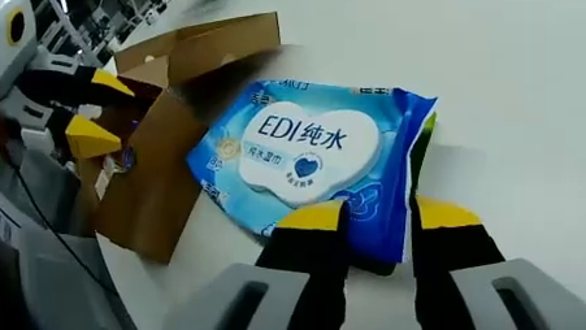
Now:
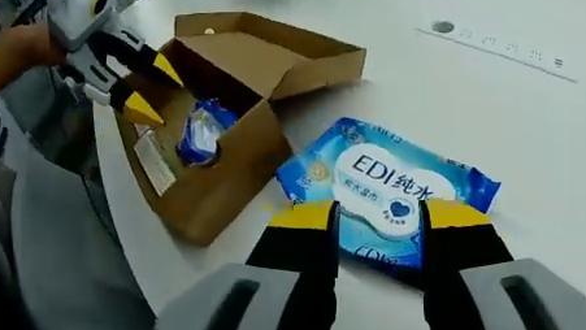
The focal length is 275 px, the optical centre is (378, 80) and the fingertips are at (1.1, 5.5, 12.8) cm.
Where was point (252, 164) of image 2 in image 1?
[177, 162]
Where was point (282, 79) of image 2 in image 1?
[170, 63]
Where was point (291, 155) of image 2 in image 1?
[201, 139]
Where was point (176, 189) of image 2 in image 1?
[105, 204]
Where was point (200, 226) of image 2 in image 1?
[147, 239]
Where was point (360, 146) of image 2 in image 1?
[269, 107]
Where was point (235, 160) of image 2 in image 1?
[156, 160]
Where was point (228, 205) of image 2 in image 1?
[167, 212]
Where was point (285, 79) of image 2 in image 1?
[174, 60]
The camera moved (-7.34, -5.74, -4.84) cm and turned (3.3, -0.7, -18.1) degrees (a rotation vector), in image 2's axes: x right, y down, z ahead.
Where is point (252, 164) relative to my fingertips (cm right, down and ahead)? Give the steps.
In image 1: (177, 162)
Lens distortion: too large to triangulate
Depth by eye: about 24.0 cm
Right of the camera: about -12.3 cm
Down from the camera: about 8.2 cm
Offset = (right, down, depth) - fingertips = (-12.3, 8.2, 24.0) - (1.1, 5.5, 12.8) = (-13.4, 2.7, 11.2) cm
Is that point where the fingertips would close? no
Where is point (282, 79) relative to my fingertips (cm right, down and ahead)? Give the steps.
In image 1: (170, 63)
Lens distortion: too large to triangulate
Depth by eye: about 23.4 cm
Right of the camera: about -8.5 cm
Down from the camera: about -0.1 cm
Offset = (right, down, depth) - fingertips = (-8.5, -0.1, 23.4) - (1.1, 5.5, 12.8) = (-9.6, -5.6, 10.6) cm
Is that point where the fingertips would close? no
